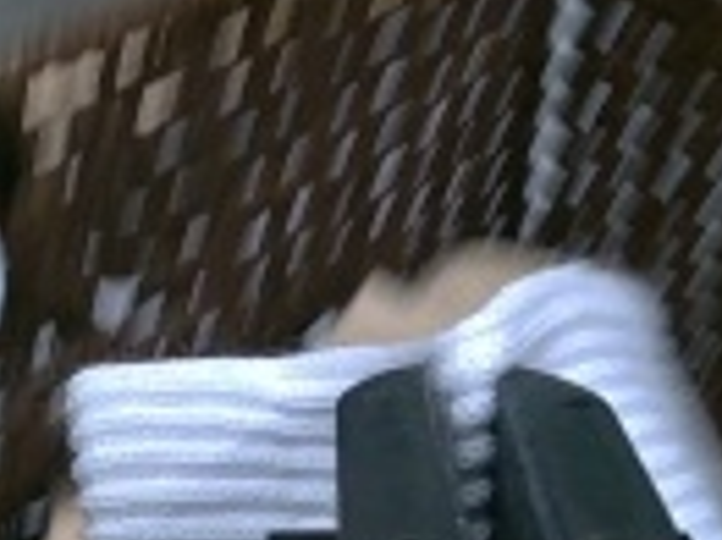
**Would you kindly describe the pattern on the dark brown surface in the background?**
Rows of small, pale slanted patches

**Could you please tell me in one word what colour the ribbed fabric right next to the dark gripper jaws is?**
White

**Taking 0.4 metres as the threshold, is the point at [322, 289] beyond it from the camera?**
No

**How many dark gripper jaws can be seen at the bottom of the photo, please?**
There are two dark gripper jaws.

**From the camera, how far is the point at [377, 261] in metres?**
0.290 metres

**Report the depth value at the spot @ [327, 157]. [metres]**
0.262 metres

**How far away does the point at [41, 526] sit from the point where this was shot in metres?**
0.248 metres

